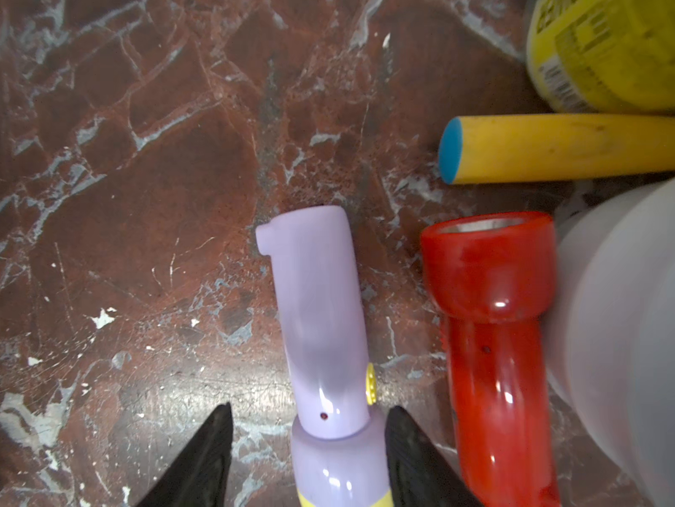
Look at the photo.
Question: In tool terms, how much left/right and up/down until the tool tip points at the lavender flashlight at (323, 315)?
Answer: Right by 0.6 centimetres, up by 1.6 centimetres

Question: Quick one: is the yellow jar at (629, 53) leftward of the tool tip?
a: No b: Yes
Answer: a

Question: So how far away from us is the lavender flashlight at (323, 315) in this picture?
a: 4.4 centimetres b: 7.1 centimetres c: 11.5 centimetres
Answer: c

Question: How far in the gripper's pointing direction does the yellow jar at (629, 53) lie beyond the fingertips?
a: 52.9 centimetres b: 11.0 centimetres c: 5.0 centimetres d: 24.1 centimetres
Answer: c

Question: Report the yellow jar at (629, 53)'s offset above or below the gripper's aim line in the end effector's frame.
a: up by 10.1 centimetres b: down by 10.1 centimetres
Answer: a

